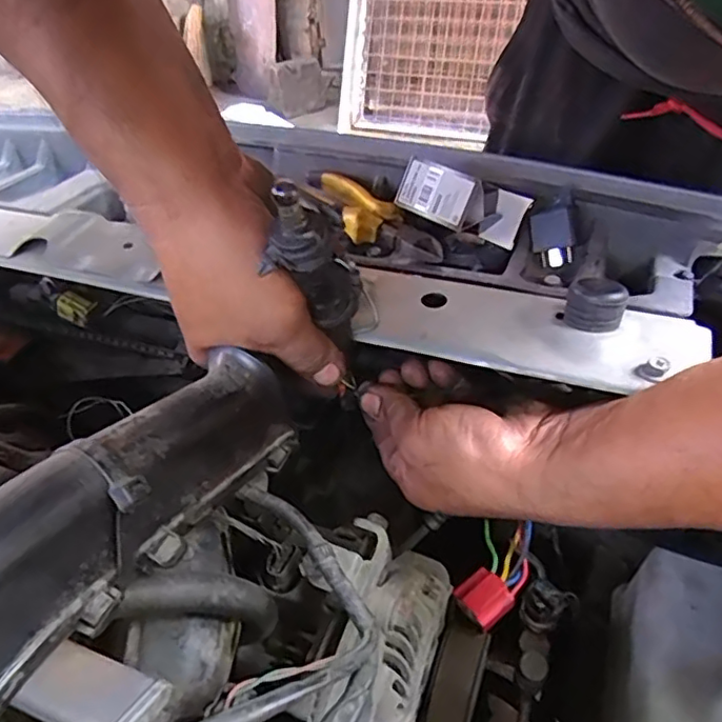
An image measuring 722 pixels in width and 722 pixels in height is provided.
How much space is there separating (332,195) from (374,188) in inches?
1.33

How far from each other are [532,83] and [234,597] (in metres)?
0.48

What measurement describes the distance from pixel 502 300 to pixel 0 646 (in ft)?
0.94

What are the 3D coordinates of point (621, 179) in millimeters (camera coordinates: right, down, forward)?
(180, -126, 417)

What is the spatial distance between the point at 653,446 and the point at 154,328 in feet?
1.31

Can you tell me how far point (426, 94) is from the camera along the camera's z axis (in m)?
2.22

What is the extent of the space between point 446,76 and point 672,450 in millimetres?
2218

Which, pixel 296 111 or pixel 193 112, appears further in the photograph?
pixel 296 111

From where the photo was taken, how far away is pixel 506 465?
30.9 cm

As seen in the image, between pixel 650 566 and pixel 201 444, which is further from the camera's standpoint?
pixel 650 566

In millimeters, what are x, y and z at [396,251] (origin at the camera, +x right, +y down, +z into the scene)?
(24, -75, 411)

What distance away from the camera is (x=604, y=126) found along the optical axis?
0.48 metres

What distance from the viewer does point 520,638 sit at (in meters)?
0.44

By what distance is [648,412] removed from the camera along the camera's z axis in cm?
27.2

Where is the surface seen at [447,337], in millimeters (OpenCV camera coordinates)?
(49, -13, 339)

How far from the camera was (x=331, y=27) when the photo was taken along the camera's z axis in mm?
2614

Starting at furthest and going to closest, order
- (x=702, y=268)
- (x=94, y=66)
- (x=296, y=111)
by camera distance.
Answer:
(x=296, y=111) → (x=702, y=268) → (x=94, y=66)

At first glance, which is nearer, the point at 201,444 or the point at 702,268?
the point at 201,444

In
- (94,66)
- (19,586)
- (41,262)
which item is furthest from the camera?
(41,262)

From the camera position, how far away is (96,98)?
0.23 meters

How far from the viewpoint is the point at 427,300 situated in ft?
1.21

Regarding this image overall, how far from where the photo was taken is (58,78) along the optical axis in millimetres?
235

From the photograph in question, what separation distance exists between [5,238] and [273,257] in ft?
1.05
